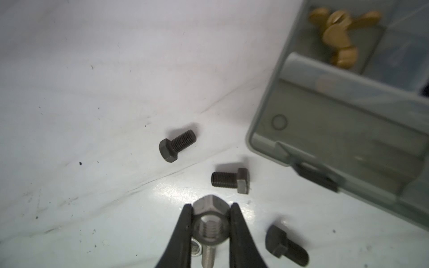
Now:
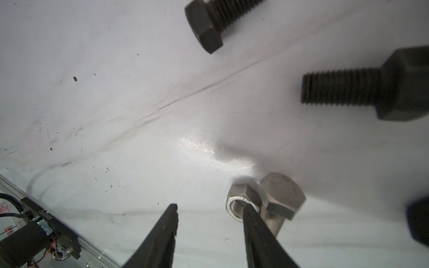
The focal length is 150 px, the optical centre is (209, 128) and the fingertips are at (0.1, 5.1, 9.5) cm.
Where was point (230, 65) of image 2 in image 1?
[182, 164]
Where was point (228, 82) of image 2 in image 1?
[182, 172]
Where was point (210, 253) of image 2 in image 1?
out of view
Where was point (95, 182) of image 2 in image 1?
[79, 244]
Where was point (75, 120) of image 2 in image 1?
[72, 192]
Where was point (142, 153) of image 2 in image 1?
[127, 215]
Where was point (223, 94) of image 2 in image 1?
[180, 177]
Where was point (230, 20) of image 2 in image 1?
[180, 150]
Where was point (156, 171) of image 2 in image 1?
[137, 228]
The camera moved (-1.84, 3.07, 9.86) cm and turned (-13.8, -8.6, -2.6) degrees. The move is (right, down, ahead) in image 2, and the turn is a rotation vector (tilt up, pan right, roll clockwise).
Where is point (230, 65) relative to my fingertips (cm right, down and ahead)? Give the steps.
Match in image 1: (182, 164)
Lens distortion: small, but non-square pixels can throw off triangulation
Estimated depth: about 9.4 cm
Right of the camera: about 1.3 cm
Down from the camera: about -3.7 cm
From the fingertips = (right, down, depth) - fingertips = (1.3, -3.7, 9.4) - (0.1, 5.1, 9.5) = (1.2, -8.8, -0.1) cm
Would closing now pinch that exact spot? no
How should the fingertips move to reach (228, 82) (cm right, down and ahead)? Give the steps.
Match in image 1: (182, 172)
Lens distortion: small, but non-square pixels can throw off triangulation
Estimated depth: about 9.7 cm
Right of the camera: about 1.2 cm
Down from the camera: about -2.8 cm
From the fingertips = (right, down, depth) - fingertips = (1.2, -2.8, 9.7) - (0.1, 5.1, 9.5) = (1.1, -7.9, 0.2) cm
Would closing now pinch that exact spot? no
